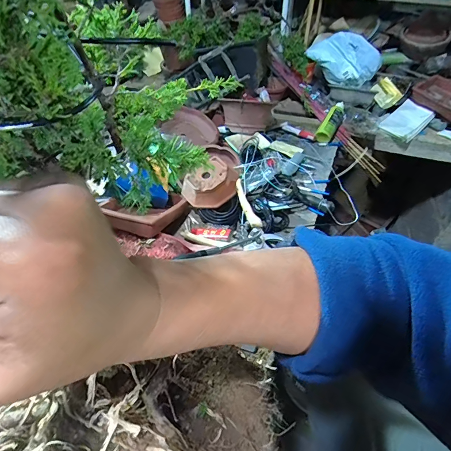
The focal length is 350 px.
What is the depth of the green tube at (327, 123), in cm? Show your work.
Endpoints: (343, 103), (319, 144)
Actual size ≈ 11.5 cm
Apparent size = sqrt((343 - 319)^2 + (144 - 103)^2) = 48 px
Distance from the camera = focal length * actual size / apparent size = 350 * 11.5 / 48 = 83.9 cm
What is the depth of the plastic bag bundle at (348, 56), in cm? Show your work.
Endpoints: (324, 38), (362, 85)
Actual size ≈ 16.2 cm
Apparent size = sqrt((362 - 324)^2 + (85 - 38)^2) = 60 px
Distance from the camera = focal length * actual size / apparent size = 350 * 16.2 / 60 = 94.5 cm
